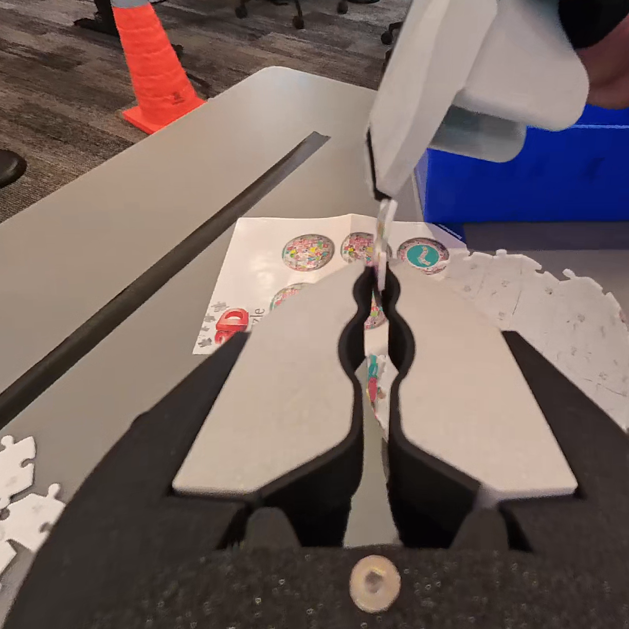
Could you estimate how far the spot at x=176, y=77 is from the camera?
66.1in

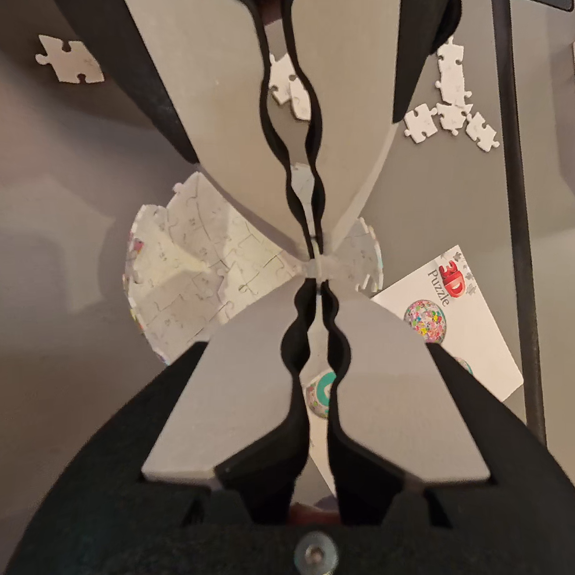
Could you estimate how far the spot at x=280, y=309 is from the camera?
4.2in

